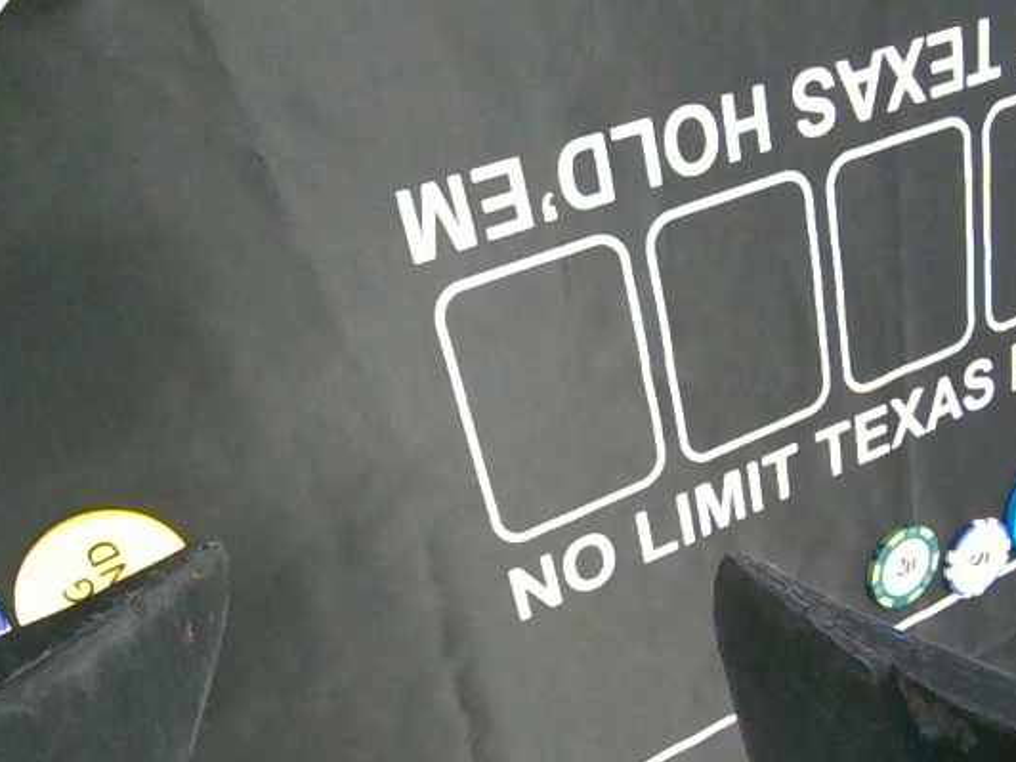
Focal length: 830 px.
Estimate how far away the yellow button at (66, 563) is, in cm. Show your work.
Physical size ≈ 4.2 cm
Edges: (15, 589), (154, 520)
Apparent size = sqrt((154 - 15)^2 + (589 - 520)^2) = 155 px
Depth = focal length * physical size / apparent size = 830 * 4.2 / 155 = 22.5 cm
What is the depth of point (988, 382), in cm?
36.1
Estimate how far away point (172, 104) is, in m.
0.216
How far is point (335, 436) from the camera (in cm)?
25.8
